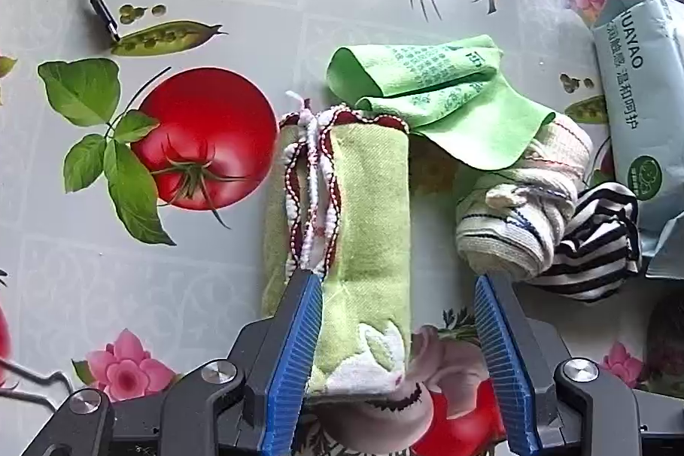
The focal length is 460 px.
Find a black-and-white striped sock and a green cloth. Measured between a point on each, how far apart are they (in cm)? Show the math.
Black-and-white striped sock: at (595, 256), depth ≈ 20.8 cm
Green cloth: at (454, 97), depth ≈ 21.5 cm
Difference across the image ≈ 10.4 cm
Depth difference = 21.5 − 20.8 = 0.7 cm
Straight-line distance = √(difference across the image² + depth difference²) = √(10.4² + 0.7²) = 10.4 cm
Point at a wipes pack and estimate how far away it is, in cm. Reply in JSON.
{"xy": [679, 107], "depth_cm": 20.9}
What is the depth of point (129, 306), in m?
0.169
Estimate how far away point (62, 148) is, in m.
0.175
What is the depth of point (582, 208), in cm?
21.3
